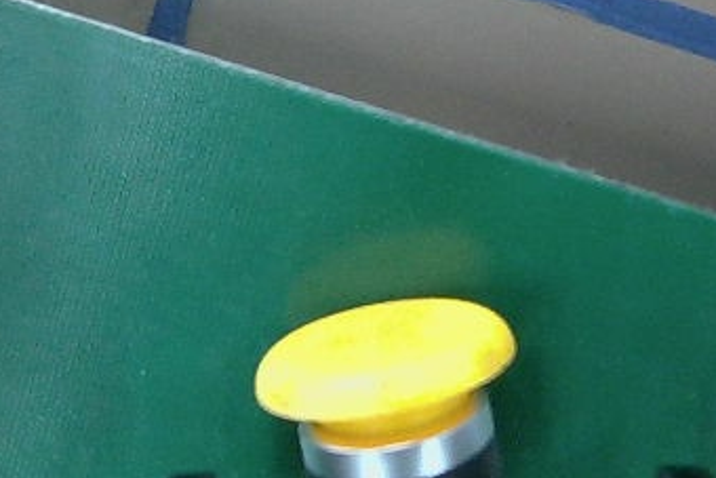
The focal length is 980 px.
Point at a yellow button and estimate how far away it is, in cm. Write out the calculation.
Pixel: (382, 373)
Edge pixels: (258, 394), (514, 351)
Size in pixels = sqrt((514 - 258)^2 + (394 - 351)^2) = 260 px
Actual size ≈ 4.3 cm
Depth = focal length * actual size / size in pixels = 980 * 4.3 / 260 = 16.2 cm
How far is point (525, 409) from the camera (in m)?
0.169
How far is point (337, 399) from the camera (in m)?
0.154
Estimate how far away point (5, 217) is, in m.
0.167
